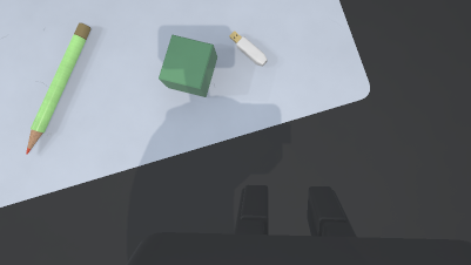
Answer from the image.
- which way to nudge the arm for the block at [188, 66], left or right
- The block at [188, 66]? left.
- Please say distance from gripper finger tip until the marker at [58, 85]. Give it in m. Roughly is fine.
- About 0.30 m.
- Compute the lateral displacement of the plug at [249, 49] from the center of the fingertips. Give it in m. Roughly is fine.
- Roughly 0.03 m left for the plug at [249, 49].
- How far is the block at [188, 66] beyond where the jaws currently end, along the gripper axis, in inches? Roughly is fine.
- 7 in or so.
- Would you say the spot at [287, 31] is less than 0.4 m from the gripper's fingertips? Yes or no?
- Yes.
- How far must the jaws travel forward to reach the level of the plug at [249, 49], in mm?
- Approx. 214 mm.
